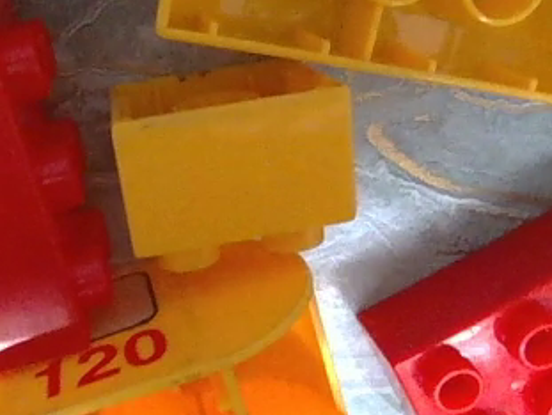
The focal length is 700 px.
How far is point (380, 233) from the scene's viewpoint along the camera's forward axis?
13.7cm

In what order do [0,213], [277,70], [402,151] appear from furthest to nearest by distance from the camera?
[402,151] > [277,70] > [0,213]

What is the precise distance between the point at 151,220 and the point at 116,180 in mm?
32

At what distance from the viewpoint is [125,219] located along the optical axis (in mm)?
123

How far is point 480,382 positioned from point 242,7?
0.075 meters

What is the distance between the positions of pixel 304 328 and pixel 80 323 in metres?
0.038

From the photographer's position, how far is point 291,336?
118 mm

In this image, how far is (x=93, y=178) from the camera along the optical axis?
12.0 cm

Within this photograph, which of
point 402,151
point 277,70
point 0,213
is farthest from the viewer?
point 402,151

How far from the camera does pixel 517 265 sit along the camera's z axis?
0.437 feet

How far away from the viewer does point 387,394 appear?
15.0cm

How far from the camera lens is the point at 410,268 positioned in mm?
141

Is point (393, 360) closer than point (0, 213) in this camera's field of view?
No

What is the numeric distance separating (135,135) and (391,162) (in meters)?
0.059

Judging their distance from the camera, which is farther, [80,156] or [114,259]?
[114,259]

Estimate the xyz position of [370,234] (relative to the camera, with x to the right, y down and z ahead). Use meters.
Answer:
(0.017, 0.005, 0.137)

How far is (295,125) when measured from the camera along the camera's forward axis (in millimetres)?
93

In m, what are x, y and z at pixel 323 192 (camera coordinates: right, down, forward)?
(0.006, -0.002, 0.097)

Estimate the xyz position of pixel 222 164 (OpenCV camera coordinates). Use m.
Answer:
(-0.007, -0.006, 0.092)

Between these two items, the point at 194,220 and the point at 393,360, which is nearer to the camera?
the point at 194,220

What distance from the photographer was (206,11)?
0.097 meters

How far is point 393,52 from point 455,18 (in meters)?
0.010
